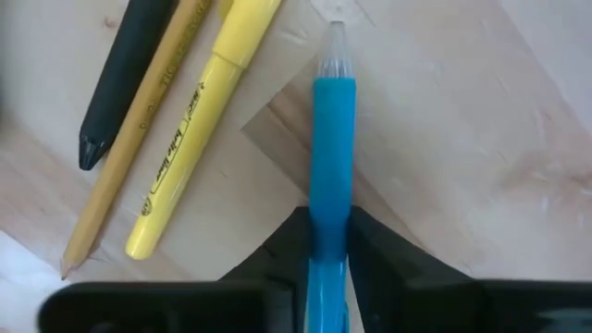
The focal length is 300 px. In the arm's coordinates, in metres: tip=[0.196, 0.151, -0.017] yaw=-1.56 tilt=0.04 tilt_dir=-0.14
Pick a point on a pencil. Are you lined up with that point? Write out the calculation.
Pencil: at (129, 147)
Going straight down, the gripper lands at: (325, 220)
Offset right in the image: about -0.064 m
Offset up in the image: about 0.029 m
Image right, in the arm's axes = (cos(yaw), sin(yaw)) = (cos(-1.56), sin(-1.56)) = (0.011, -1.000)
Image up, in the arm's axes = (-sin(yaw), cos(yaw)) = (1.000, 0.011)
Move = offset right * image right + offset up * image up = -0.064 * (0.011, -1.000) + 0.029 * (1.000, 0.011) = (0.028, 0.064) m
New position = tip + move = (0.196, 0.151) + (0.028, 0.064) = (0.224, 0.215) m
Length of the move = sqrt(0.028^2 + 0.064^2) = 0.070 m
Lined up (within 0.02 m)? 0.070 >= 0.02, so no
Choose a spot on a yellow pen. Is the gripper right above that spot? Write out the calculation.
Yellow pen: at (200, 120)
Going straight down, the gripper lands at: (325, 220)
Offset right in the image: about -0.040 m
Offset up in the image: about 0.037 m
Image right, in the arm's axes = (cos(yaw), sin(yaw)) = (cos(-1.56), sin(-1.56)) = (0.011, -1.000)
Image up, in the arm's axes = (-sin(yaw), cos(yaw)) = (1.000, 0.011)
Move = offset right * image right + offset up * image up = -0.040 * (0.011, -1.000) + 0.037 * (1.000, 0.011) = (0.037, 0.040) m
New position = tip + move = (0.196, 0.151) + (0.037, 0.040) = (0.233, 0.191) m
Length of the move = sqrt(0.037^2 + 0.040^2) = 0.054 m
Lined up (within 0.02 m)? 0.054 >= 0.02, so no
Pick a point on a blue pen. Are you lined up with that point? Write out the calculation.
Blue pen: at (330, 139)
Going straight down, the gripper lands at: (325, 220)
Offset right in the image: about -0.001 m
Offset up in the image: about 0.033 m
Image right, in the arm's axes = (cos(yaw), sin(yaw)) = (cos(-1.56), sin(-1.56)) = (0.011, -1.000)
Image up, in the arm's axes = (-sin(yaw), cos(yaw)) = (1.000, 0.011)
Move = offset right * image right + offset up * image up = -0.001 * (0.011, -1.000) + 0.033 * (1.000, 0.011) = (0.033, 0.001) m
New position = tip + move = (0.196, 0.151) + (0.033, 0.001) = (0.229, 0.152) m
Length of the move = sqrt(0.033^2 + 0.001^2) = 0.033 m
Lined up (within 0.02 m)? 0.033 >= 0.02, so no
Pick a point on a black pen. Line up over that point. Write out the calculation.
Black pen: at (125, 75)
Going straight down, the gripper lands at: (325, 220)
Offset right in the image: about -0.061 m
Offset up in the image: about 0.051 m
Image right, in the arm's axes = (cos(yaw), sin(yaw)) = (cos(-1.56), sin(-1.56)) = (0.011, -1.000)
Image up, in the arm's axes = (-sin(yaw), cos(yaw)) = (1.000, 0.011)
Move = offset right * image right + offset up * image up = -0.061 * (0.011, -1.000) + 0.051 * (1.000, 0.011) = (0.050, 0.062) m
New position = tip + move = (0.196, 0.151) + (0.050, 0.062) = (0.246, 0.213) m
Length of the move = sqrt(0.050^2 + 0.062^2) = 0.080 m
Lined up to begin with (within 0.02 m)? 0.080 >= 0.02, so no
